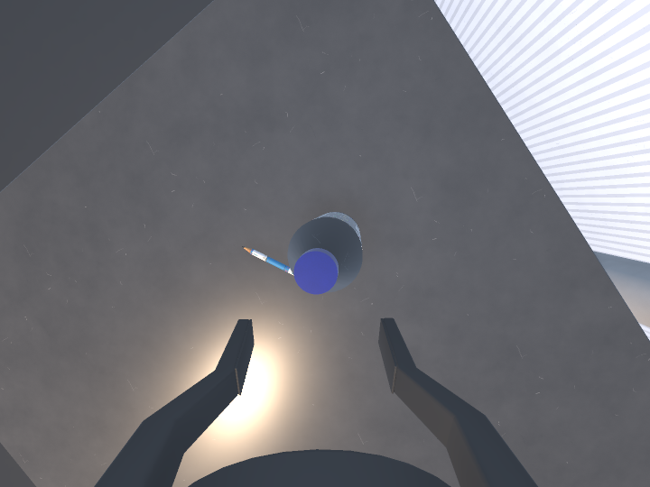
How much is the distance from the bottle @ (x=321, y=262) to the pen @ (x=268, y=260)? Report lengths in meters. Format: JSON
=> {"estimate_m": 0.225}
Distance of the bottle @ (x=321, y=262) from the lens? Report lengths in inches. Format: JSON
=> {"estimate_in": 8.2}
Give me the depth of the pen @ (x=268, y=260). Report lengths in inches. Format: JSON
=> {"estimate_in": 16.5}
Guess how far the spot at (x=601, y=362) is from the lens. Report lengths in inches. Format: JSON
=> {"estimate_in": 15.9}
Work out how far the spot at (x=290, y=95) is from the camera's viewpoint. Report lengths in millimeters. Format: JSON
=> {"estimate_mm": 394}
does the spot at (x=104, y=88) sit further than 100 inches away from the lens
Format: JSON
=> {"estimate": false}
